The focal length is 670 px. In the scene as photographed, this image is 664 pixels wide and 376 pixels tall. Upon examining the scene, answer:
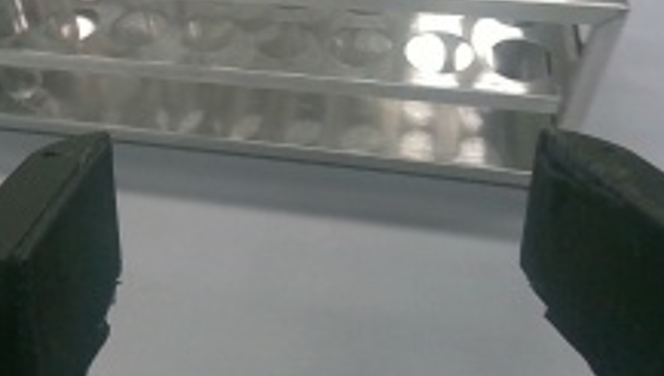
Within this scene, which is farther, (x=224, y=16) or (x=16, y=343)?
(x=224, y=16)

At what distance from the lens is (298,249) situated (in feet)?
0.67

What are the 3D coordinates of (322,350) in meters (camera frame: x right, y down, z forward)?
(-0.003, 0.045, 0.184)

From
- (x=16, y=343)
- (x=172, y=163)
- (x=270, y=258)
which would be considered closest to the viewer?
(x=16, y=343)

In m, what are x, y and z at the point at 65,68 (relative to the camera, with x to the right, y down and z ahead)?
(-0.082, -0.037, 0.199)

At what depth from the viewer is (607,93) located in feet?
0.83

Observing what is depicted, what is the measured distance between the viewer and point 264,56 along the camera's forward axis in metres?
0.19

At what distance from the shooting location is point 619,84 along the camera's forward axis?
25.7cm

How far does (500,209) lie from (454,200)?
0.047ft

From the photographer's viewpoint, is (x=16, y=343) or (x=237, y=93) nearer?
(x=16, y=343)

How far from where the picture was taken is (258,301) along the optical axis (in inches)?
7.63

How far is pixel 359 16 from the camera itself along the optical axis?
179 mm

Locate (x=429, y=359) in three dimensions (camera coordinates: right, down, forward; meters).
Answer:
(0.026, 0.047, 0.183)

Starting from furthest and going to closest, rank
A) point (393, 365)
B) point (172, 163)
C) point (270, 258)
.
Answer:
point (172, 163) > point (270, 258) > point (393, 365)

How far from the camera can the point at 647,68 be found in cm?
26.3

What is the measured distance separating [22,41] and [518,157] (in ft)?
0.52

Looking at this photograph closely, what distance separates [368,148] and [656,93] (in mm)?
117

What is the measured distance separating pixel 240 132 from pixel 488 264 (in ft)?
0.28

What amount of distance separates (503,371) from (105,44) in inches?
5.77

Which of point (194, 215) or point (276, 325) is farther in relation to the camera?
point (194, 215)

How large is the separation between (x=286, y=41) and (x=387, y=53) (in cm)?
2.9

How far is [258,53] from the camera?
0.621 feet

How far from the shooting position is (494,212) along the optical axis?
21.5cm
